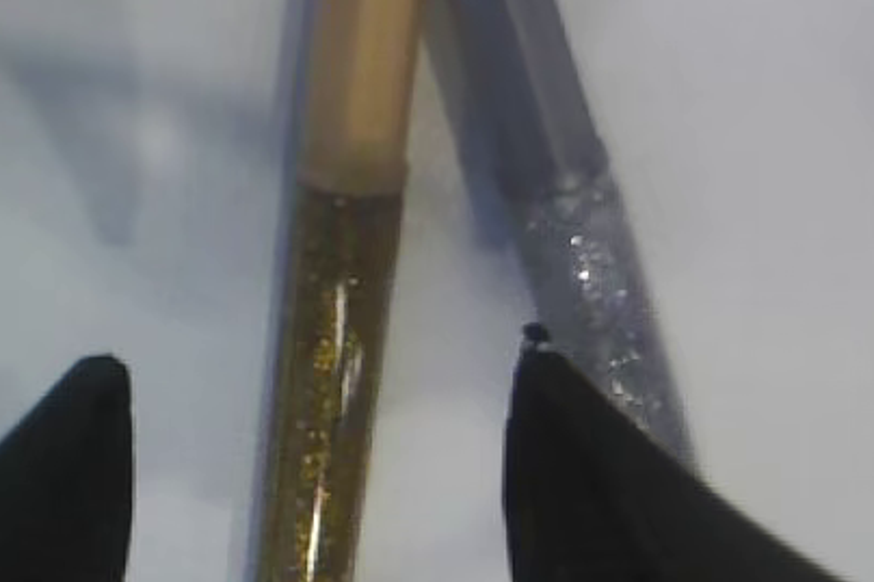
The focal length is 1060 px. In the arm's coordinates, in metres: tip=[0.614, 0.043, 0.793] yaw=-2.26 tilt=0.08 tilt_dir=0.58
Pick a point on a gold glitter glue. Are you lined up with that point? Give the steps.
Gold glitter glue: at (340, 314)
Where the gripper would land: (325, 362)
Offset right in the picture ≈ 0.002 m
Offset up in the picture ≈ 0.007 m
Picture right, in the arm's axes = (cos(yaw), sin(yaw)) = (cos(-2.26), sin(-2.26)) = (-0.636, -0.772)
Picture up, in the arm's axes = (-sin(yaw), cos(yaw)) = (0.772, -0.636)
Move = offset right × picture right + offset up × picture up = 0.002 × (-0.636, -0.772) + 0.007 × (0.772, -0.636) = (0.004, -0.006) m
New position = tip + move = (0.614, 0.043) + (0.004, -0.006) = (0.618, 0.037) m
Distance to move = √(0.004² + (-0.006)²) = 0.007 m
Lined up (within 0.02 m)? 0.007 < 0.02, so yes
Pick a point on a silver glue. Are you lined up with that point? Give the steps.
Silver glue: at (537, 133)
Where the gripper would land: (325, 362)
Offset right in the picture ≈ 0.024 m
Offset up in the picture ≈ 0.030 m
Picture right, in the arm's axes = (cos(yaw), sin(yaw)) = (cos(-2.26), sin(-2.26)) = (-0.636, -0.772)
Picture up, in the arm's axes = (-sin(yaw), cos(yaw)) = (0.772, -0.636)
Move = offset right × picture right + offset up × picture up = 0.024 × (-0.636, -0.772) + 0.030 × (0.772, -0.636) = (0.008, -0.038) m
New position = tip + move = (0.614, 0.043) + (0.008, -0.038) = (0.622, 0.005) m
Distance to move = √(0.008² + (-0.038)²) = 0.039 m
Lined up (within 0.02 m)? 0.039 ≥ 0.02, so no
